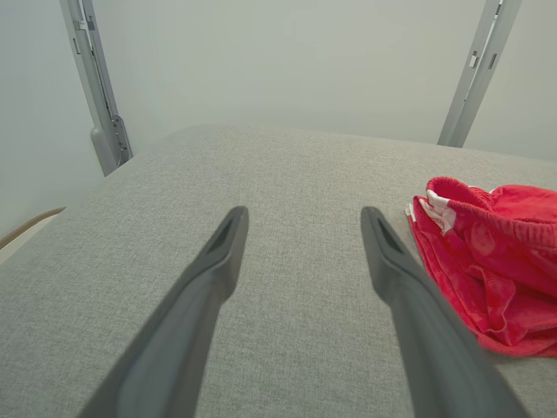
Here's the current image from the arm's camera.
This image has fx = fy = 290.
Input: What's the depth of the shorts at pixel x=524, y=272 in this frame? Measure in centimetres.
Output: 18.5 centimeters
Input: How far from the camera would you say the surface at x=169, y=170 is? Measure in centimetres.
Output: 37.6 centimeters
Input: between the surface at x=339, y=313 and the surface at x=290, y=43 which is further from camera
Output: The surface at x=290, y=43
Input: camera to the surface at x=424, y=207 distance pls
Measure in centimetres.
Output: 26.5 centimeters
Input: Give me the difference in range between the surface at x=353, y=116 and the surface at x=303, y=223, the first being farther. Measure in centimetres.
Output: 47.6 centimeters
Input: Give the depth of the surface at x=255, y=285 relative to the camera. Measure in centimetres.
Output: 23.2 centimeters
Input: Report the point-to-point distance between the surface at x=353, y=116 and the surface at x=339, y=313. Measure in centimetres.
Output: 65.9 centimeters
